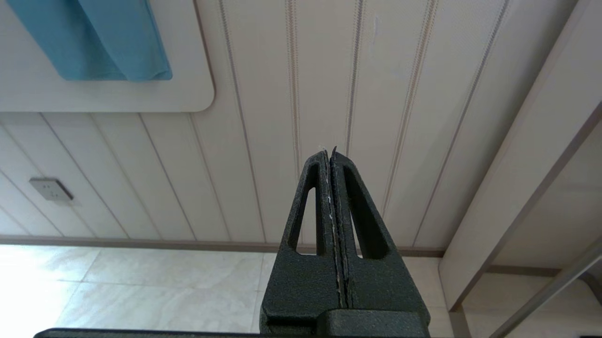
(1) How far back from the lens is the wall seen at (291, 94)? No need to be exact.
Solution: 62 cm.
(2) Of the two, point (100, 149) and point (38, 289), which one is farther back?
Solution: Point (38, 289).
(3) What is the depth value of point (122, 95)? No need to be exact.
Solution: 62 cm.
